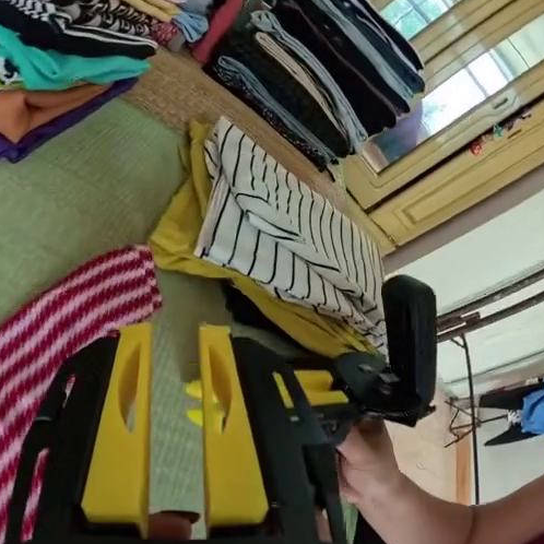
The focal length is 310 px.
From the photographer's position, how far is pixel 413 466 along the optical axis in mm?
2469

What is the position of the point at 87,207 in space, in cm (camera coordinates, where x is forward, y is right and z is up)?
(40.6, -26.6, 11.0)

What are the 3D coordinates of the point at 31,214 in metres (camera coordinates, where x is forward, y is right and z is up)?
(0.332, -0.315, 0.096)

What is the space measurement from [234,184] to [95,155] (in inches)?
9.79

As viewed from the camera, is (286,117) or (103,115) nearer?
(103,115)

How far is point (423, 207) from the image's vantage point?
6.880ft

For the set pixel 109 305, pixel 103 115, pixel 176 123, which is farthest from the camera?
pixel 176 123

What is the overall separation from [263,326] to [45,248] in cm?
36.0

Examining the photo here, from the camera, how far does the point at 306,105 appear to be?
1.038 metres

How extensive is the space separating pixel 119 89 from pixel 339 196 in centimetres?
82.4

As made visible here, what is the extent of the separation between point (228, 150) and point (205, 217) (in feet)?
0.592

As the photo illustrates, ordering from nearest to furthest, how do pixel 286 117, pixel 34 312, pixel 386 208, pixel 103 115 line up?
pixel 34 312, pixel 103 115, pixel 286 117, pixel 386 208

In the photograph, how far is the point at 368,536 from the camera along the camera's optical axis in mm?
462

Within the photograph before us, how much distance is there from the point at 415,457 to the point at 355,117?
2.915 m

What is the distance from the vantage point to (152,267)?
1.341 feet

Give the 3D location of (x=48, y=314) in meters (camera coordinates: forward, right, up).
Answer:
(0.282, -0.249, -0.039)

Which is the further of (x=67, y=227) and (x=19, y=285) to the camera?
(x=67, y=227)

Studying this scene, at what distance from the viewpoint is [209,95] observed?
3.002 feet

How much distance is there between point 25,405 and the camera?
0.732 feet

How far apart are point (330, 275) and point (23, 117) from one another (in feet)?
1.757

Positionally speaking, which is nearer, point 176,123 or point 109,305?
point 109,305

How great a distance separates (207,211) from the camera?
46.1cm

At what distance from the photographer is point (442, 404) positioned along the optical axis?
367.7cm
